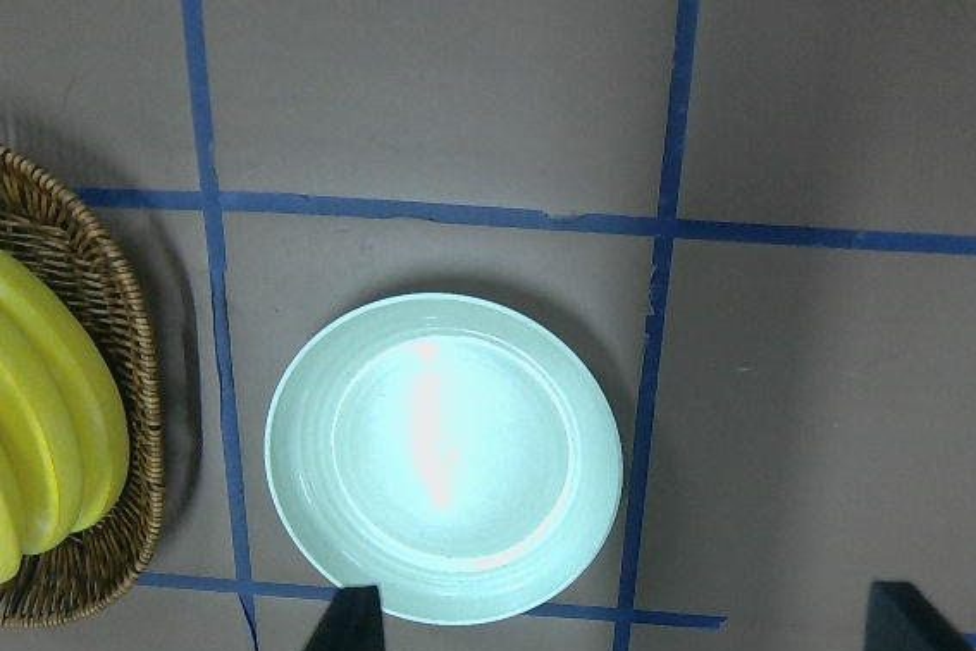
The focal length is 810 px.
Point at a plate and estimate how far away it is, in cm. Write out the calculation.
Position in the image: (444, 457)
Endpoints: (286, 371), (601, 543)
Apparent size = √((601 − 286)² + (543 − 371)²) = 359 px
Actual size ≈ 19.5 cm
Depth = focal length × actual size / apparent size = 810 × 19.5 / 359 = 44.0 cm
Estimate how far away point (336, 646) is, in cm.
12.2
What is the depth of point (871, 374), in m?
0.44
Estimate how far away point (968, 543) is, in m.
0.47
